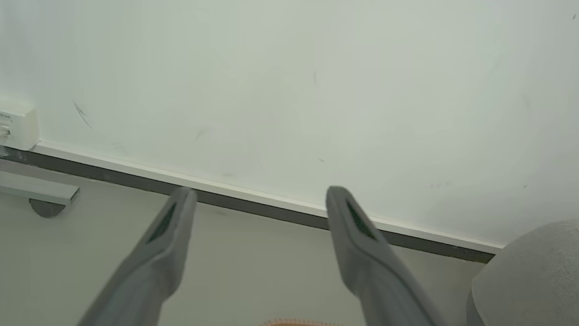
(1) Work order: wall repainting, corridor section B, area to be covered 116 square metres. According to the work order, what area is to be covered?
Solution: 116 square metres
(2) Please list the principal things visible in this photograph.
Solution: Gripper fingers, wall, floor, baseboard, white wall box, caster, rounded grey object, orange edge
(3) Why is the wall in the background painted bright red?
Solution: The wall is not red; it is white or off-white, with some scuff marks.
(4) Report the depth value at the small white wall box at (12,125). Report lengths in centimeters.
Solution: 63.3 cm
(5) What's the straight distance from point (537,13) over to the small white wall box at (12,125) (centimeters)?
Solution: 105.4 cm
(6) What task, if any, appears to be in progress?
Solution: None evident; the gripper is open and empty
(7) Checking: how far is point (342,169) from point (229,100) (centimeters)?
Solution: 30.5 cm
